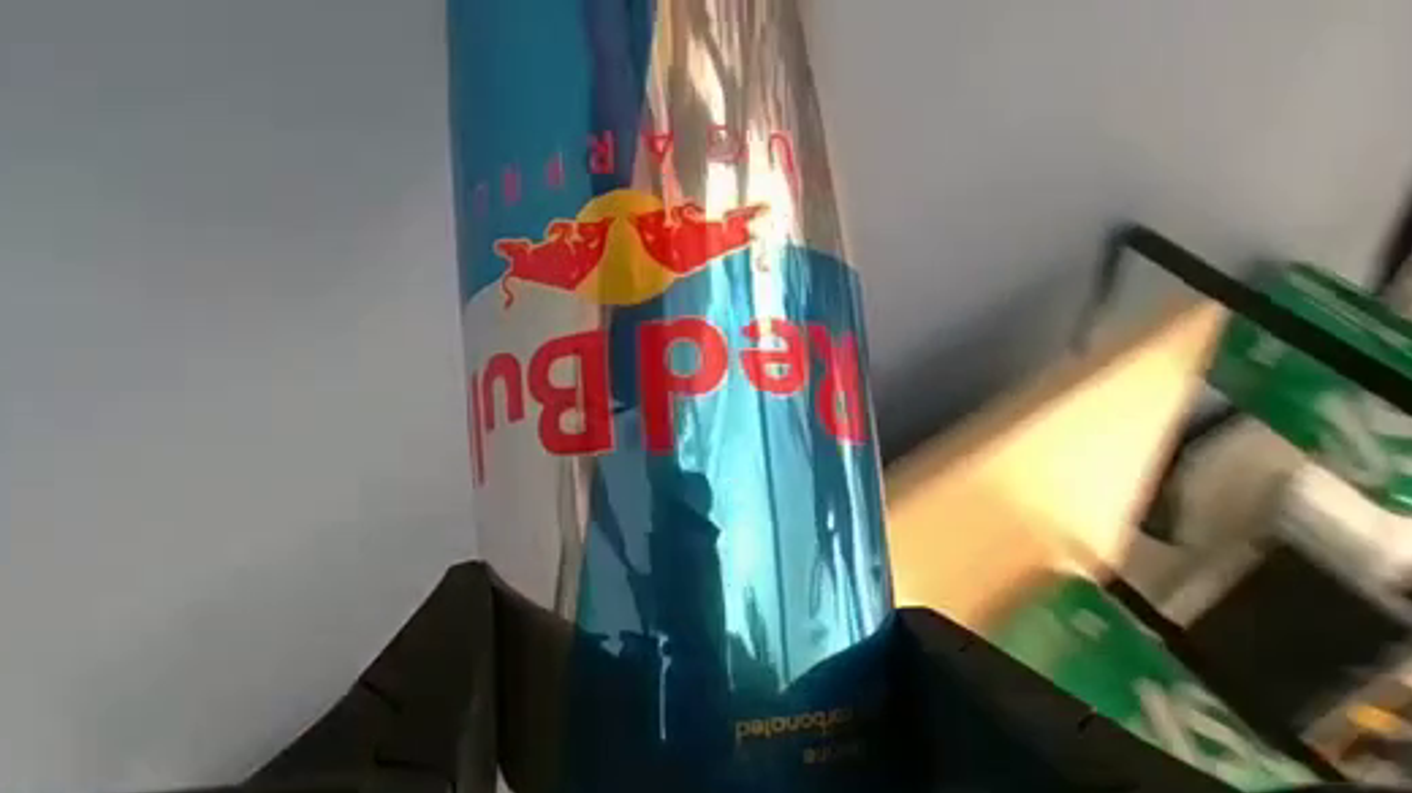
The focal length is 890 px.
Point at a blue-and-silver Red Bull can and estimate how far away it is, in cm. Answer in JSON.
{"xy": [669, 411], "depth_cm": 8.7}
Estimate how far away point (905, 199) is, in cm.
25.3
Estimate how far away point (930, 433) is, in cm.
35.1
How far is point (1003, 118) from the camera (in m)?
0.25
